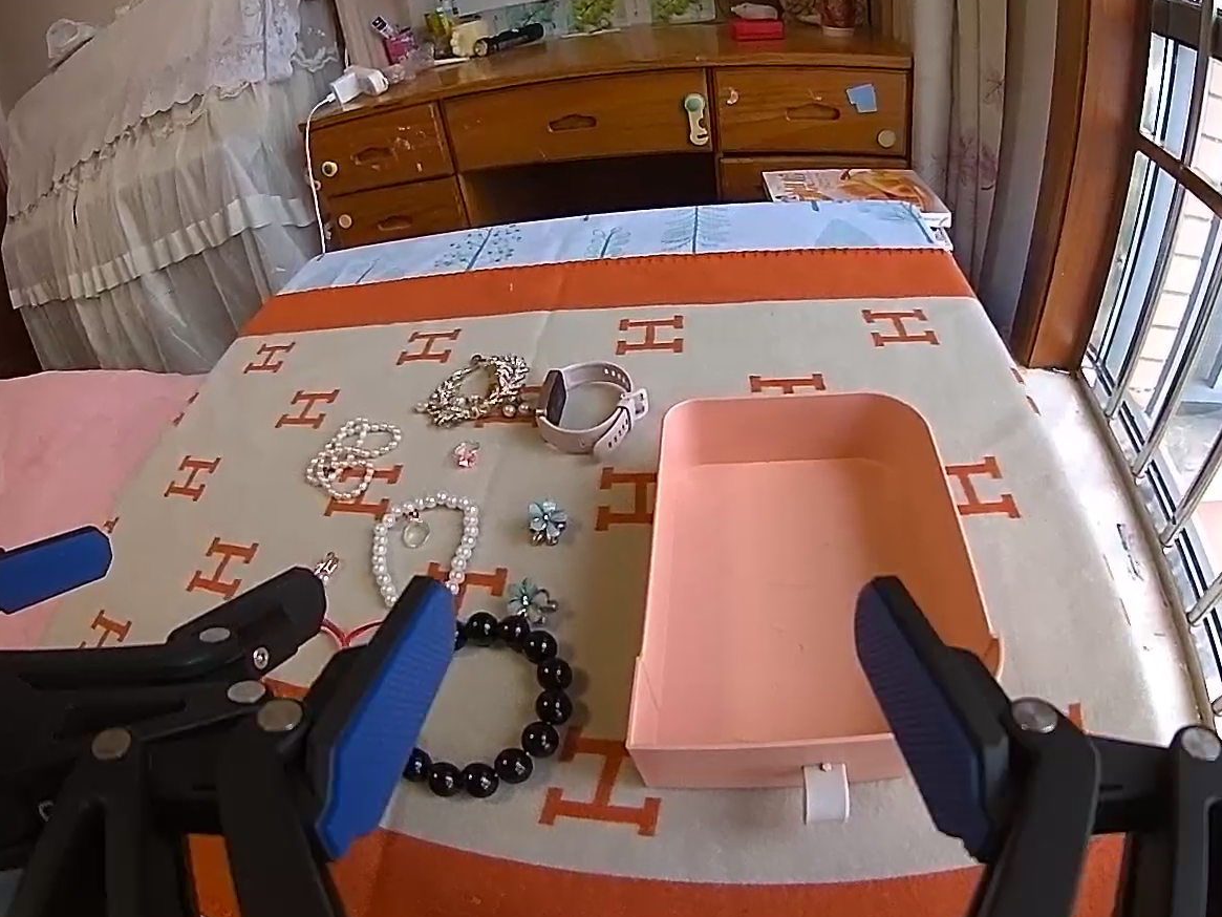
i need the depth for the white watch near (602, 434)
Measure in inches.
14 in.
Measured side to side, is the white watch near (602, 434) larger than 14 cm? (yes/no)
No.
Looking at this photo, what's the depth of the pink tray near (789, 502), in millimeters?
319 mm.
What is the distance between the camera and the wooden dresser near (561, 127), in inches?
42 in.
